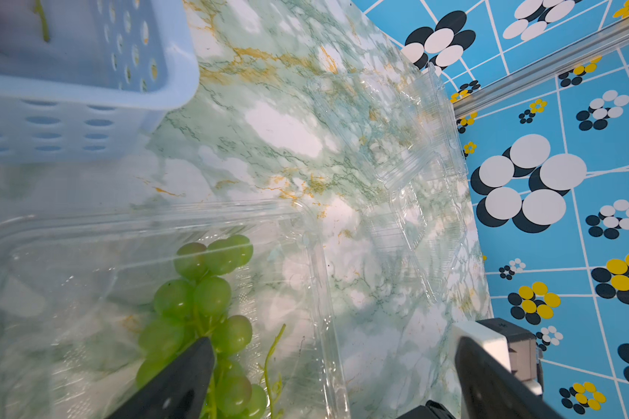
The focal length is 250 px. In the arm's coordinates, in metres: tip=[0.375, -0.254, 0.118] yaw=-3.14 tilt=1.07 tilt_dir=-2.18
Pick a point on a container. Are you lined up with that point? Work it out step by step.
Container: pixel (60, 281)
Spot straight below the gripper: (240, 335)
Error right in the picture ≈ -0.078 m
Error up in the picture ≈ 0.026 m
Picture right, in the arm's axes = (cos(yaw), sin(yaw)) = (cos(-3.14), sin(-3.14)) = (-1.000, -0.002)
Picture up, in the arm's axes = (-sin(yaw), cos(yaw)) = (0.002, -1.000)
Move = error right · picture right + error up · picture up = -0.078 · (-1.000, -0.002) + 0.026 · (0.002, -1.000) = (0.078, -0.026) m
Target = tip + move = (0.375, -0.254) + (0.078, -0.026) = (0.453, -0.280) m
Distance to move = √(0.078² + (-0.026)²) = 0.082 m
Lined up (within 0.02 m)? 0.082 ≥ 0.02, so no
